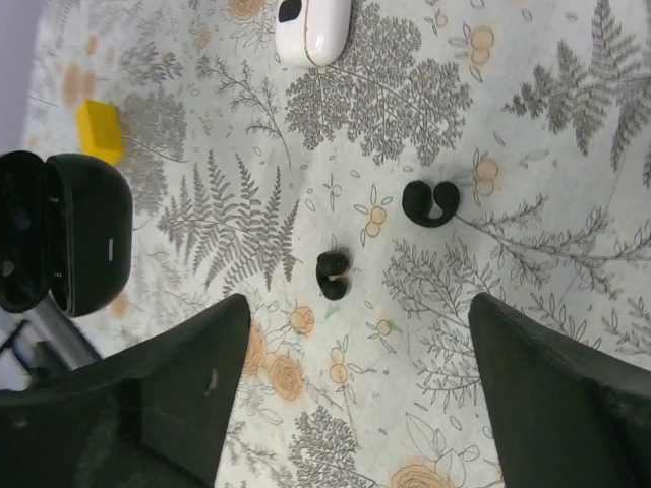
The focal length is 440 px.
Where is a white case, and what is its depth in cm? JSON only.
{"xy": [312, 31], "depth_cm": 22.9}
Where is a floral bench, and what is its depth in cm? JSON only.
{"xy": [577, 122], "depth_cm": 17.6}
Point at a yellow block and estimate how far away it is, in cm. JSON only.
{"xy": [99, 131], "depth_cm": 37.8}
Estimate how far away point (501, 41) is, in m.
0.193
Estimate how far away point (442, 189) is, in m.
0.200
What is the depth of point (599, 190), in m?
0.171
